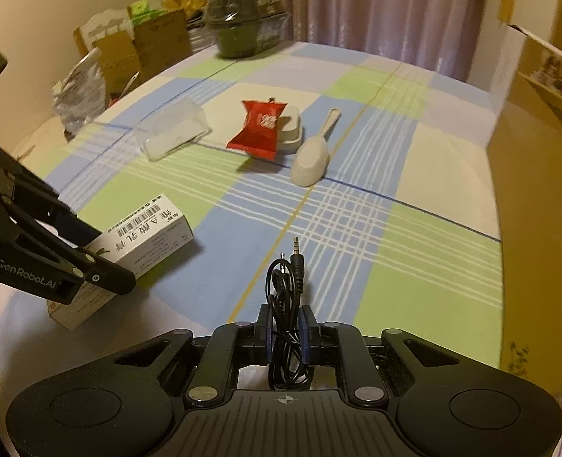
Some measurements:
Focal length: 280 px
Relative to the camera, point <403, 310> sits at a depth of 7.2 inches.
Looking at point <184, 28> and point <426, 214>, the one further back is point <184, 28>.
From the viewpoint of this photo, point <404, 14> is 38.2 inches away.
